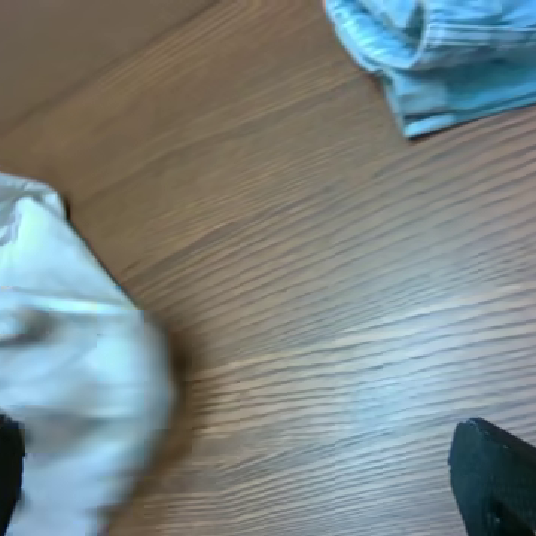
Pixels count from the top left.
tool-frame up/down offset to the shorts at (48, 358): Down by 5.5 inches
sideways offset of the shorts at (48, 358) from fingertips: Left by 5.5 inches
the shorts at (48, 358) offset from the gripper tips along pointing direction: 8.9 inches
